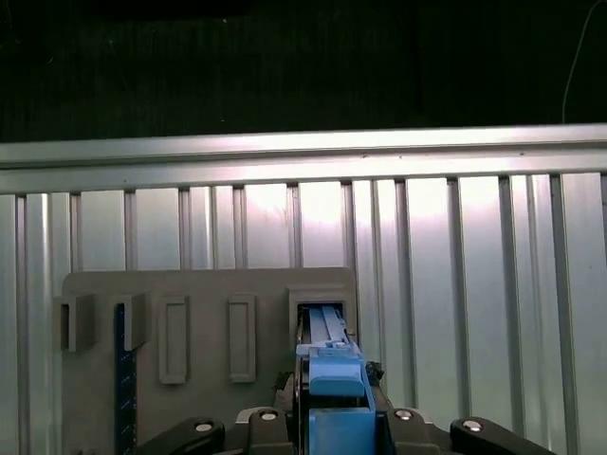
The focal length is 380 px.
Please report the distance between the lens and the spot at pixel (296,50). Tell me briefly. 105.6 cm from the camera.
Say how far the slatted metal bench located at (455,256) is from the fixture block located at (200,303). Answer in a sentence. It comes to 18.7 cm.
Out of the fixture block located at (200,303) and the spot at pixel (575,62), which is closer in? Answer in a sentence. The fixture block located at (200,303) is closer.
dist the spot at pixel (604,221) to the spot at pixel (358,296)? Answer in a sentence. My estimate is 19.7 cm.
Checking: how far is the slatted metal bench located at (455,256) from my camera right now? Answer in a sentence. The depth is 27.7 cm.
Estimate the real-world distance between the spot at pixel (27,383) and the spot at pixel (494,332). Answer in a sentence. That's roughly 33.9 cm.
Estimate the distance from the camera to the spot at pixel (358,296). Tell me briefly. 27.2 cm or so.
What depth would a depth sensor at the camera report for the spot at pixel (494,332)? Tell me briefly. About 27.5 cm from the camera.
